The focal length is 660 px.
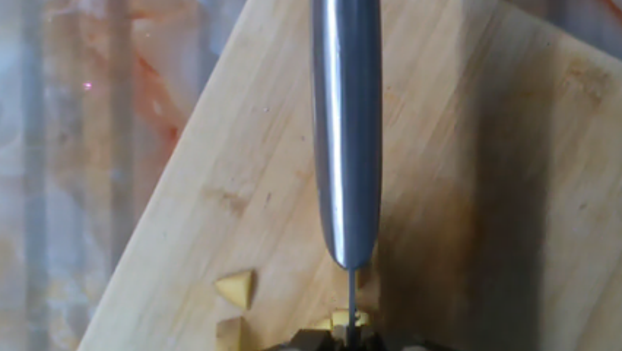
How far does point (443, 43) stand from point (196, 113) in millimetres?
111

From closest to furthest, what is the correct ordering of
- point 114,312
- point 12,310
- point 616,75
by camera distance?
point 616,75 → point 114,312 → point 12,310

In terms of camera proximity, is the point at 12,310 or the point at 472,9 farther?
the point at 12,310

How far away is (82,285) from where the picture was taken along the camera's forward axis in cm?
31.7

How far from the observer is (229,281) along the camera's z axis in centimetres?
29.3

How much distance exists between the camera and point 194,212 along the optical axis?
0.293m

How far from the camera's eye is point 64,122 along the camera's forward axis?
1.022 ft

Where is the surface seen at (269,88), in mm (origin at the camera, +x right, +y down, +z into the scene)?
(-18, -38, 287)

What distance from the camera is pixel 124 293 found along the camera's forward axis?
29.8cm

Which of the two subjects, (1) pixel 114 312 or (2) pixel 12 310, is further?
(2) pixel 12 310

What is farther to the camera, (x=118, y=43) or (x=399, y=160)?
(x=118, y=43)

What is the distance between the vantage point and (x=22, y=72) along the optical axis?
1.021ft

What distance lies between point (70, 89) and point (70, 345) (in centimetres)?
11.8

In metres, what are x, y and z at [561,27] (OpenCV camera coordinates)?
(0.114, -0.068, 0.292)

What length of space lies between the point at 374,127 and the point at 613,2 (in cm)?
19.3

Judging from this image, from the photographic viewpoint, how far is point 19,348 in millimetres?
321

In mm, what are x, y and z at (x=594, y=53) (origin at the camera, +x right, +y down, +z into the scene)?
(123, -53, 276)

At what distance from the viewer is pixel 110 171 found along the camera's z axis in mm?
312

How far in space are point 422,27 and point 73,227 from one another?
0.600ft

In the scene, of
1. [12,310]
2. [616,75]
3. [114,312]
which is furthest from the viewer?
[12,310]

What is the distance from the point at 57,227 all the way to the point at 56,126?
0.046 m

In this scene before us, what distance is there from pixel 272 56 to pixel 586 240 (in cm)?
15.9

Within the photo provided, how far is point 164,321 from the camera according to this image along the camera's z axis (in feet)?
0.977
